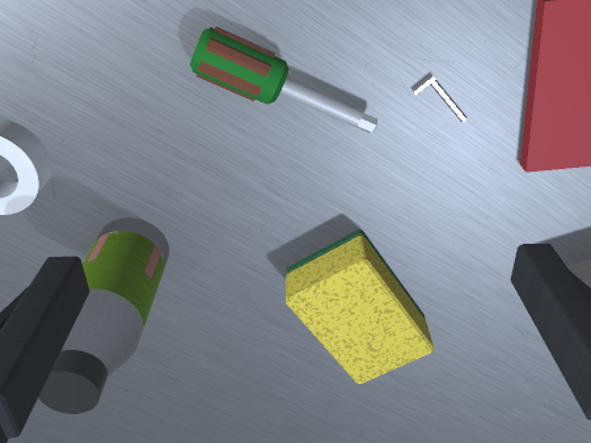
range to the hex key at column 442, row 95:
0.295 m
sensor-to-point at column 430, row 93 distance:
0.298 m
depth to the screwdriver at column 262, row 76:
0.267 m
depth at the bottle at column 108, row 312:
0.280 m
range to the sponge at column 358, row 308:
0.342 m
